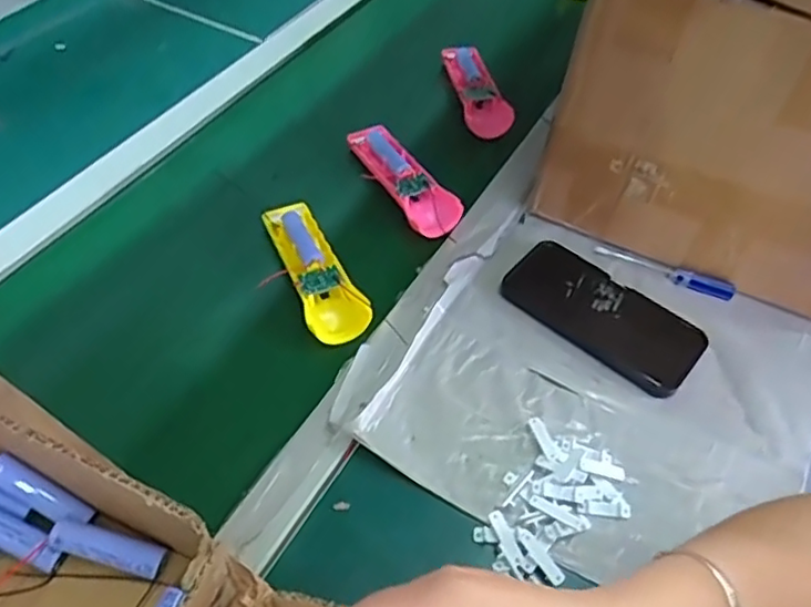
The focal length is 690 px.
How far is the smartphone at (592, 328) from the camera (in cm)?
59.0
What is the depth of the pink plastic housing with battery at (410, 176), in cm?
66.7
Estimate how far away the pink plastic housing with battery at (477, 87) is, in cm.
74.3
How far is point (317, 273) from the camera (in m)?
0.583
